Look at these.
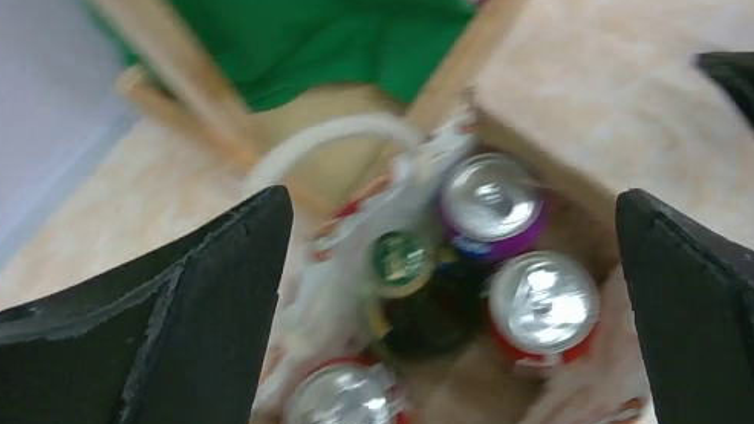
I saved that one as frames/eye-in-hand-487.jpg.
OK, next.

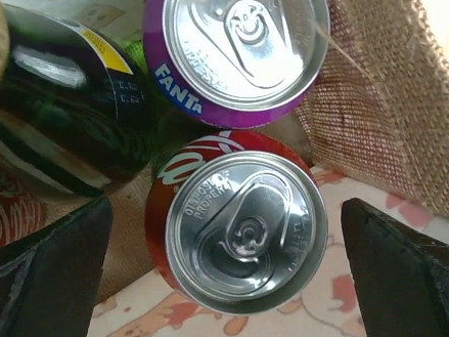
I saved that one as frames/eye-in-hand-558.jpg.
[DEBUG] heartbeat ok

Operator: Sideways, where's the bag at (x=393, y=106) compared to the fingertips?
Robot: right by 5.2 cm
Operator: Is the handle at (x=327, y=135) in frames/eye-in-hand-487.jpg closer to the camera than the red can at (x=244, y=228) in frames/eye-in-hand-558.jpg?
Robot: no
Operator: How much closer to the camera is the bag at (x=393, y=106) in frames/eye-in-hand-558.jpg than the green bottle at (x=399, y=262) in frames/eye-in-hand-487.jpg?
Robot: 13.5 cm
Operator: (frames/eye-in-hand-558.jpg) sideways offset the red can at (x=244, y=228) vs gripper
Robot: right by 0.6 cm
